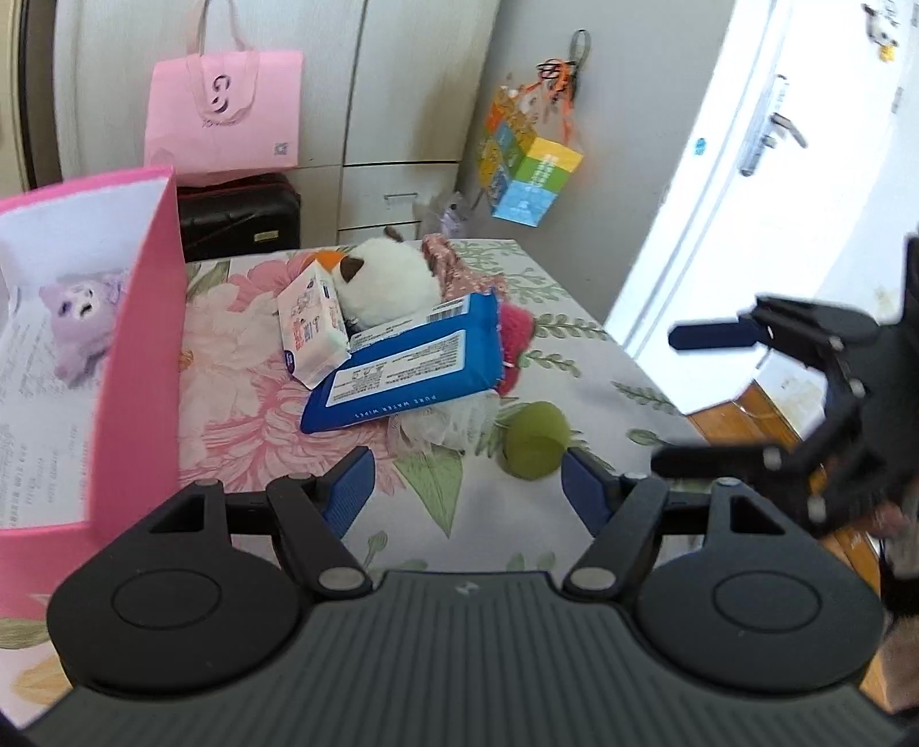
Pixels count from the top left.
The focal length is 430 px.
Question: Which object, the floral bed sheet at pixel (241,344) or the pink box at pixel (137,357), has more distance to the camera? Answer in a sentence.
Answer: Of the pair the floral bed sheet at pixel (241,344) and the pink box at pixel (137,357), the one farther out is the floral bed sheet.

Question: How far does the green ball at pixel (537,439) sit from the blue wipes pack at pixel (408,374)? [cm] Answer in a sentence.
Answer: Going straight from the blue wipes pack at pixel (408,374) to the green ball at pixel (537,439) covers 8.4 centimetres.

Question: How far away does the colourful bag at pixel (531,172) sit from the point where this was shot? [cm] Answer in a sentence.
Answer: The camera sees the colourful bag at pixel (531,172) at a depth of 73.7 centimetres.

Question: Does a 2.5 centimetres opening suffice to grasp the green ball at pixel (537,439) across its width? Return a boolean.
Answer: False

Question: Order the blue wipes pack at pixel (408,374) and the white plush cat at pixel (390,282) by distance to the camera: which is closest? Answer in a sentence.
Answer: Of the blue wipes pack at pixel (408,374) and the white plush cat at pixel (390,282), the lower depth value goes to the blue wipes pack.

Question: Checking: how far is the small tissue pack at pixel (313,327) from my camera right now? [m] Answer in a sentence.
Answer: The depth of the small tissue pack at pixel (313,327) is 0.263 metres.

